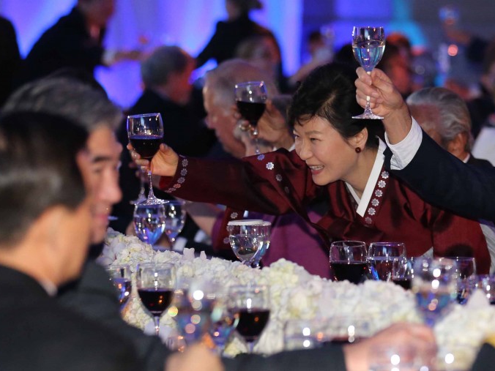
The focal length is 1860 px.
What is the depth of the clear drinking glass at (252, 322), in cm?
389.6
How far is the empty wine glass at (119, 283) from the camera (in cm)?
464.8
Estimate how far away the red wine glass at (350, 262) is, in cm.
534.2
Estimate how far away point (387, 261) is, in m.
5.222
